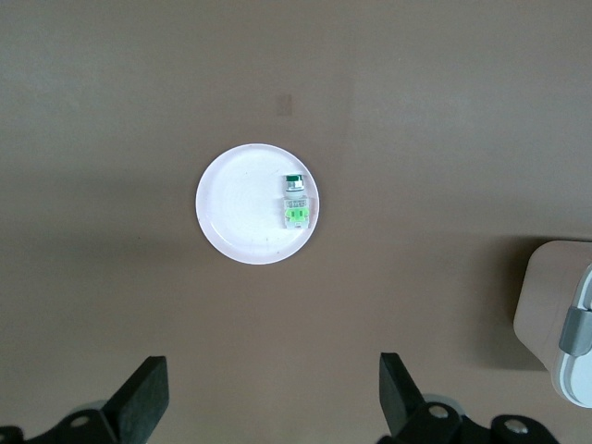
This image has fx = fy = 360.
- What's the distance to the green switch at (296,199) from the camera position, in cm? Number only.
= 53.1
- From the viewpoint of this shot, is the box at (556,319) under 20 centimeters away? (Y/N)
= N
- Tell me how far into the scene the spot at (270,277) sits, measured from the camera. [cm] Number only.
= 58.5
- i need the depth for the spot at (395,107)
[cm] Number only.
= 53.5
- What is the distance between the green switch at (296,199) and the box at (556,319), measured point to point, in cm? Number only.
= 41.2
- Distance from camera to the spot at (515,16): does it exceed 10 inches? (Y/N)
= Y
